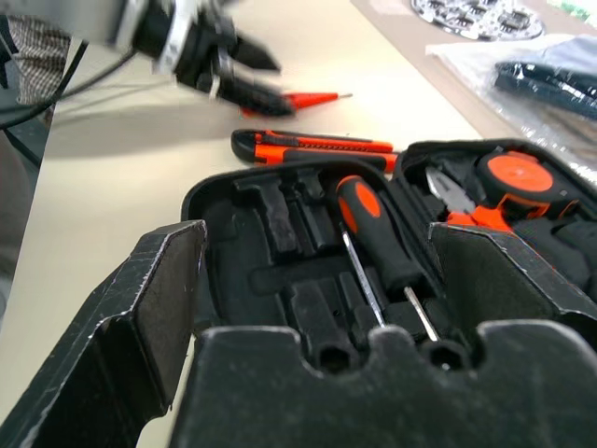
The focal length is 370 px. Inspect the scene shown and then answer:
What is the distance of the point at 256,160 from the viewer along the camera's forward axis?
0.967ft

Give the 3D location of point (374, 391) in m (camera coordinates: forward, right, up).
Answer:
(0.044, 0.010, -0.021)

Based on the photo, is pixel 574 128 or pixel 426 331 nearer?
pixel 426 331

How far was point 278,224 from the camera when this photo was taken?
237 millimetres

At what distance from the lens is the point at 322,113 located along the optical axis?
36.5cm

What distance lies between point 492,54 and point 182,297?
0.548 meters

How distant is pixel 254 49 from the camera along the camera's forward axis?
1.119 feet

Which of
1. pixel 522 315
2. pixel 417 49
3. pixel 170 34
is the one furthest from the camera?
pixel 417 49

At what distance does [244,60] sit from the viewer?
343 mm

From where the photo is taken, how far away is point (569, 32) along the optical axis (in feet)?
1.837

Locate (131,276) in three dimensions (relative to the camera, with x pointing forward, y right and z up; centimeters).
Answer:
(6.5, -2.9, -1.0)

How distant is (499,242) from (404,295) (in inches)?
5.72

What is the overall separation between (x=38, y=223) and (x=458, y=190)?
29.4cm

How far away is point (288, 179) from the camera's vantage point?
265 millimetres

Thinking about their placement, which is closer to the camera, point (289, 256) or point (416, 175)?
point (289, 256)

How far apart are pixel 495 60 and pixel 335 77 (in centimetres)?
22.6

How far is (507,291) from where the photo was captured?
0.068 m

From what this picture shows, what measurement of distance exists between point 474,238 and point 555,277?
0.018 metres

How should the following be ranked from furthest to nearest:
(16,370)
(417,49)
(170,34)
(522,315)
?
(417,49) → (170,34) → (16,370) → (522,315)

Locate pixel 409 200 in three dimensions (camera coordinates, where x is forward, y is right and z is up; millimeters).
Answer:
(251, 78, 15)

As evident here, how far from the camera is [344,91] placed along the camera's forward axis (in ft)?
1.296

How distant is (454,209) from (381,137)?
0.120m

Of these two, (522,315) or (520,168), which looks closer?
(522,315)
